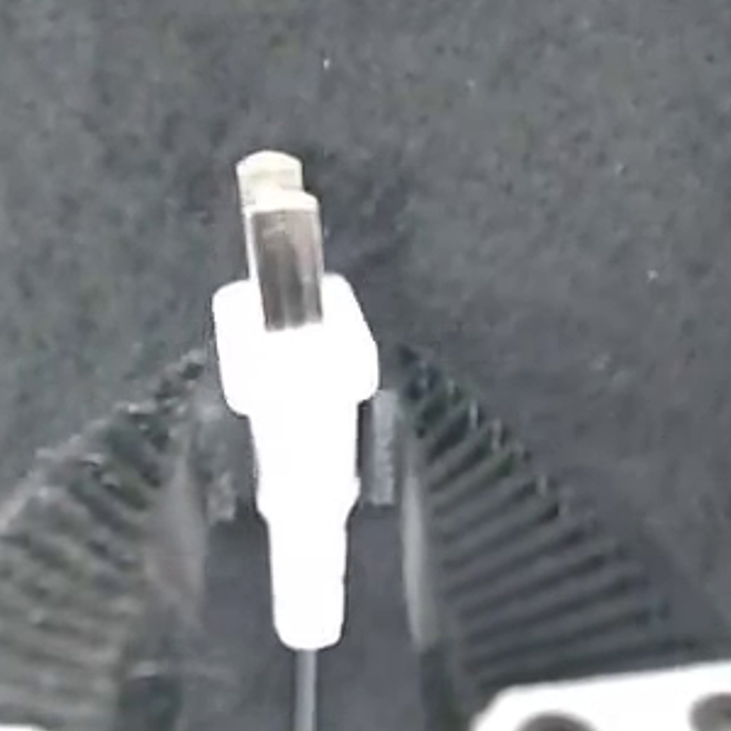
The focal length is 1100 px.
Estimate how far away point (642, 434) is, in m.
0.128
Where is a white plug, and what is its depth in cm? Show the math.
Pixel: (296, 342)
Edges: (238, 412), (376, 382)
Span in the image = √((376 − 238)² + (412 − 382)²) = 141 px
Physical span ≈ 1.4 cm
Distance from the camera = focal length × physical span / span in the image = 1100 × 1.4 / 141 = 10.9 cm
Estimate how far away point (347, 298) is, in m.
0.116
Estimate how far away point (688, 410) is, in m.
0.128
